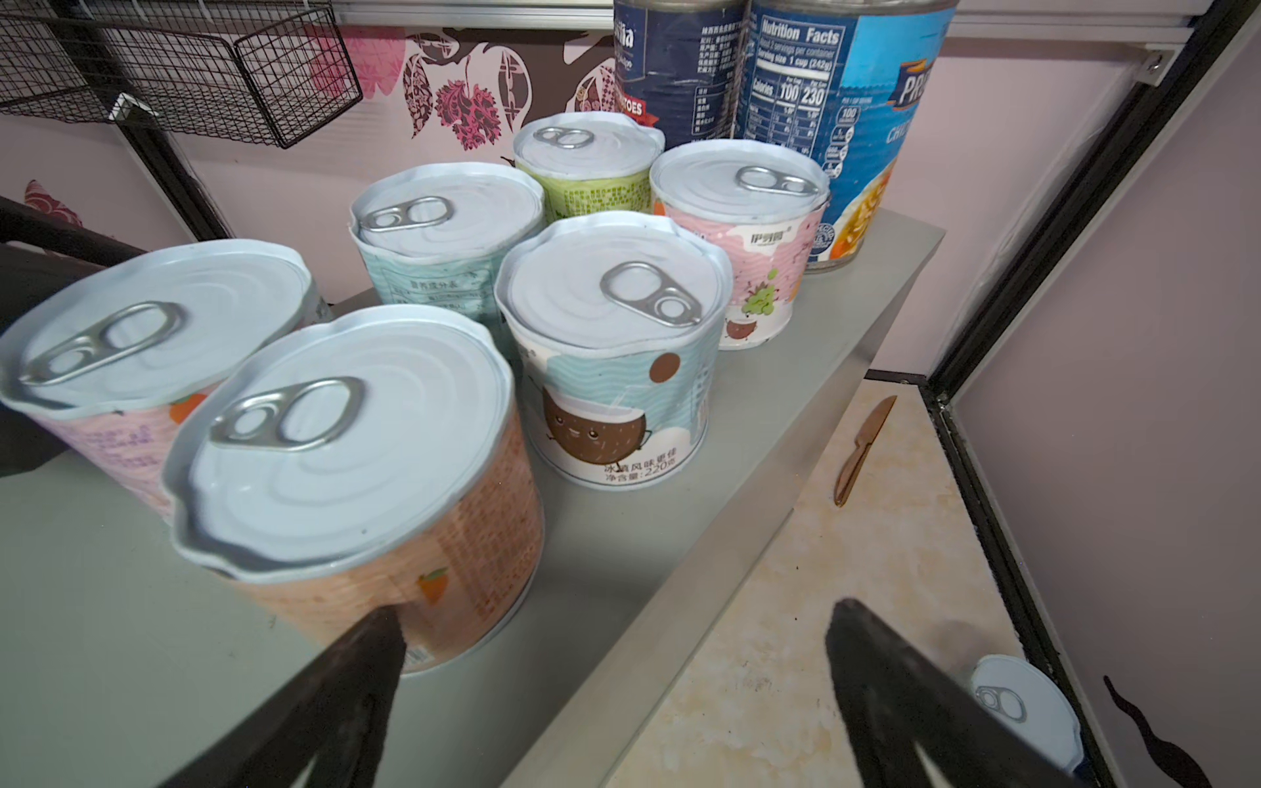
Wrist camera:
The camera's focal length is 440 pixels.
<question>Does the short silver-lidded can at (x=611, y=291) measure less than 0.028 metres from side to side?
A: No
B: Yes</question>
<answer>A: No</answer>
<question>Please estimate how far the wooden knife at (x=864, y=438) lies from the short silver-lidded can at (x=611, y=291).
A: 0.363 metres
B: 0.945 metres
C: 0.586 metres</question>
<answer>C: 0.586 metres</answer>
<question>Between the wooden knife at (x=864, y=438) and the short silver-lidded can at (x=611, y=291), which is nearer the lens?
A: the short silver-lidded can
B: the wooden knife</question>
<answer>A: the short silver-lidded can</answer>
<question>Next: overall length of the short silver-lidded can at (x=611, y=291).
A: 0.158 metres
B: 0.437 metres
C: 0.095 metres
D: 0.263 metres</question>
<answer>C: 0.095 metres</answer>
